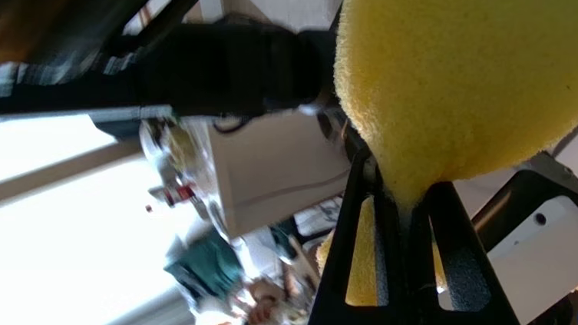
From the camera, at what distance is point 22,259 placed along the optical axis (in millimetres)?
3552

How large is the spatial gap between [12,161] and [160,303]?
4.791 ft

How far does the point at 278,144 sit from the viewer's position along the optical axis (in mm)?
1909

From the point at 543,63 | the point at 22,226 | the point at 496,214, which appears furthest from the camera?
the point at 22,226

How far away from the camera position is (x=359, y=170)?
0.110 meters

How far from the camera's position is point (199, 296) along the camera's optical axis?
3966mm

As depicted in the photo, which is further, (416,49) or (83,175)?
(83,175)

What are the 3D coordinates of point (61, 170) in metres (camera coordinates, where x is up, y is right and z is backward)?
(-0.065, -1.597, -3.731)

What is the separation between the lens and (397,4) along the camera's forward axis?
9.1 cm

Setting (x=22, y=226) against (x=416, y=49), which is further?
(x=22, y=226)

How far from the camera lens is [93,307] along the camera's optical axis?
3.806 metres

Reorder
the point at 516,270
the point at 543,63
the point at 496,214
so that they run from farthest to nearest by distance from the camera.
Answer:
the point at 496,214
the point at 516,270
the point at 543,63

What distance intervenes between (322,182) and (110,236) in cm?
236.8

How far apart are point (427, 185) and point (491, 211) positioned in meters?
0.382

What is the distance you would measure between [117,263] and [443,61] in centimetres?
397.0

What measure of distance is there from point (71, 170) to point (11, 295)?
3.006 ft

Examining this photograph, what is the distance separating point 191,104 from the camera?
417 millimetres

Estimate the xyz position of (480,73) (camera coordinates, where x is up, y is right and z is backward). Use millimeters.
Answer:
(17, 35, -90)

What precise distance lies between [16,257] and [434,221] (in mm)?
3944

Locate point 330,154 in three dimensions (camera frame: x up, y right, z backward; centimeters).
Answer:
(3.2, 16.7, -198.1)

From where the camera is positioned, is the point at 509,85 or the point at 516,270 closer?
the point at 509,85

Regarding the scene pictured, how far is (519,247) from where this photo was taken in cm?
34.0

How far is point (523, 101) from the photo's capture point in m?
0.091
